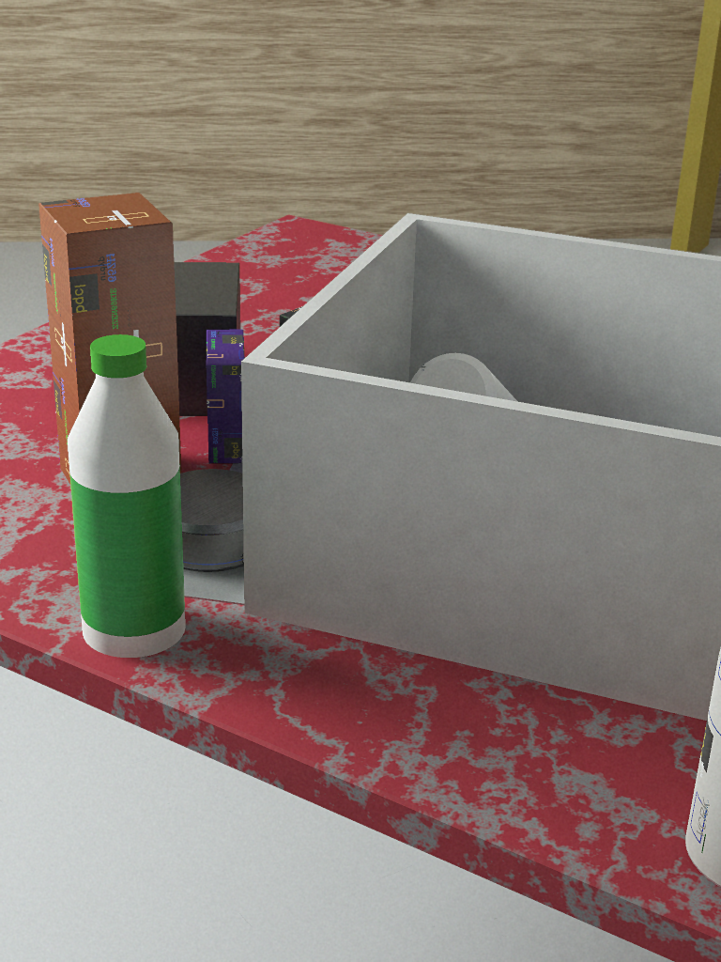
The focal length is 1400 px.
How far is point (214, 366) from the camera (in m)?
1.006
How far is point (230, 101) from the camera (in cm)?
347.0
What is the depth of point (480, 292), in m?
1.038
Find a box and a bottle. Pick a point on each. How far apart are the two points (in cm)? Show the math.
Box: pixel (224, 395), depth ≈ 101.7 cm
Bottle: pixel (127, 507), depth ≈ 78.0 cm
Offset across the image ≈ 8.3 cm
Depth offset = 101.7 - 78.0 = 23.7 cm
Total distance = √(offset across the image² + depth offset²) = √(8.3² + 23.7²) = 25.1 cm
